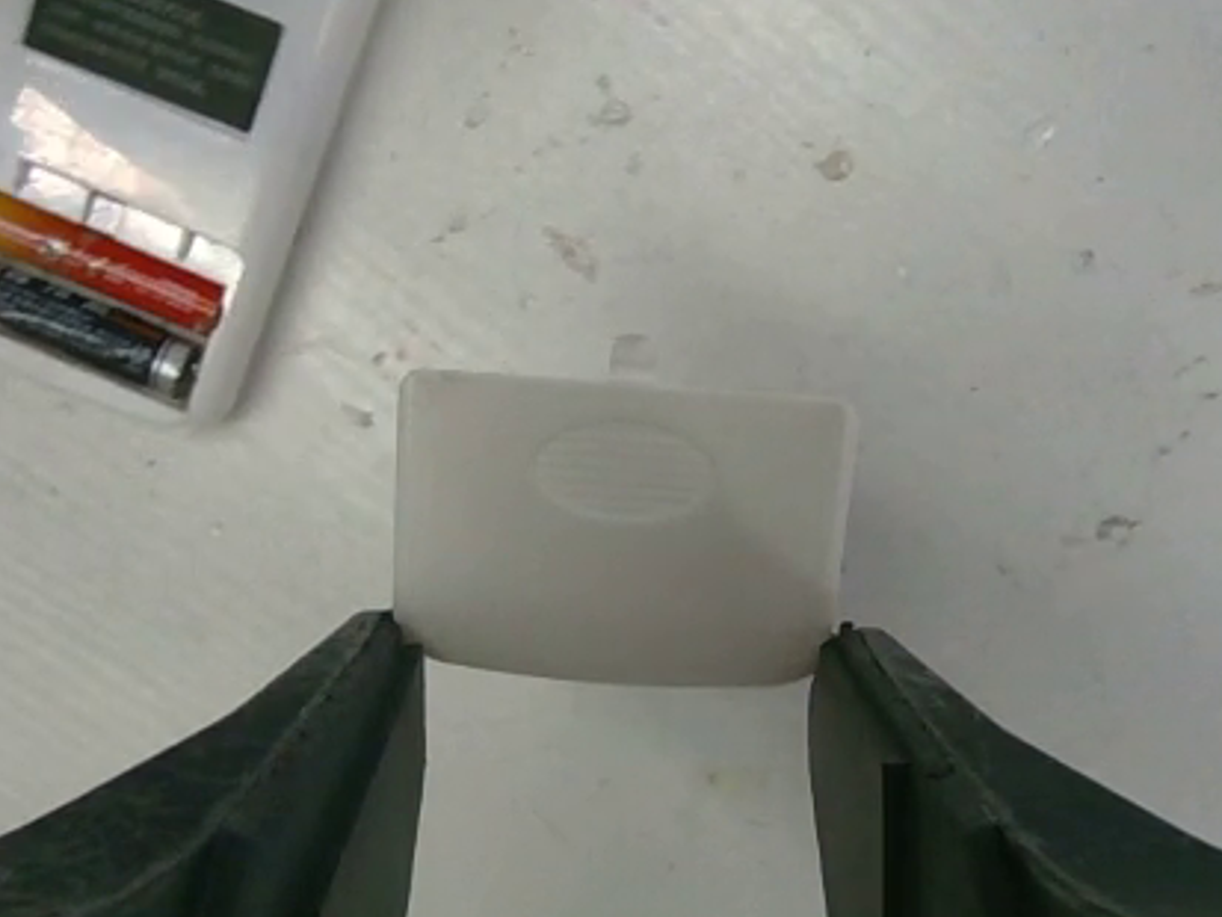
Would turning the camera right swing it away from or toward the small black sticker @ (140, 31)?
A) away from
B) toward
A) away from

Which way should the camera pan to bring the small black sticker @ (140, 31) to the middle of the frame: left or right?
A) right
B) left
B) left

